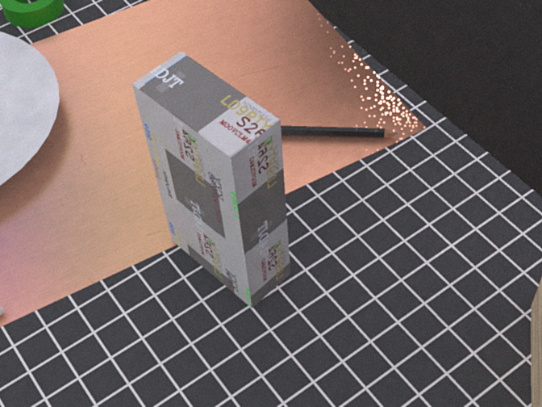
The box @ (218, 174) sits twenty inches from the camera.
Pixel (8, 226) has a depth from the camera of twenty-seven inches.
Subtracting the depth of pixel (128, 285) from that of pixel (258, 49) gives six inches.
